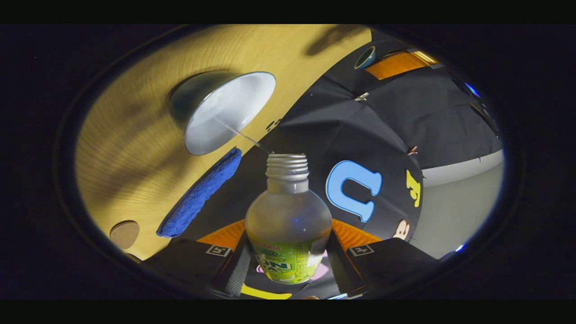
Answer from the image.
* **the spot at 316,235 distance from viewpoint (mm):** 90
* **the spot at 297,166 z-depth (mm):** 95
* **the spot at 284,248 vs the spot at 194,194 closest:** spot at 284,248
